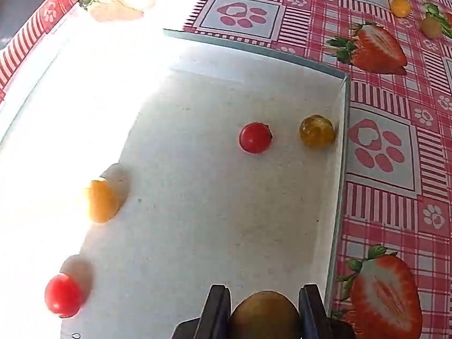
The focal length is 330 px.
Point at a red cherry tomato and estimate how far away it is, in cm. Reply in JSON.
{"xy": [254, 138], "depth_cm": 19.5}
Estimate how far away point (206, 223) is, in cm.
18.5
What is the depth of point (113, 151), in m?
0.19
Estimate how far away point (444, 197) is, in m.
0.22
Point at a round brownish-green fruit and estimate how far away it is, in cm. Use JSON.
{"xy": [265, 330], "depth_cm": 10.4}
